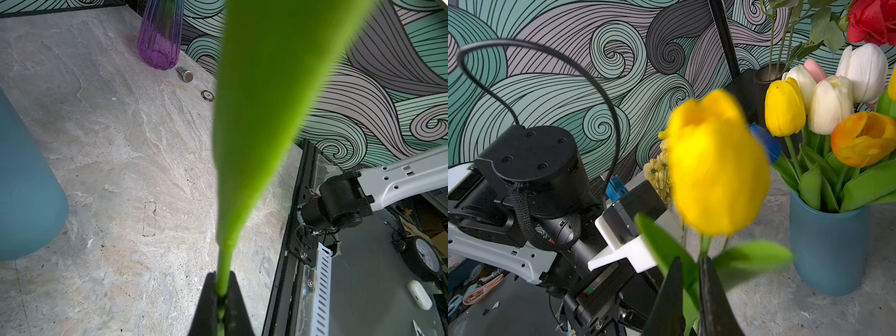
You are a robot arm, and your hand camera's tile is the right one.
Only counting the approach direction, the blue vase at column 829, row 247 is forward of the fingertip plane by 10.4 cm.
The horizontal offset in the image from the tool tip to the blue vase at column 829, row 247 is 16.1 cm right.
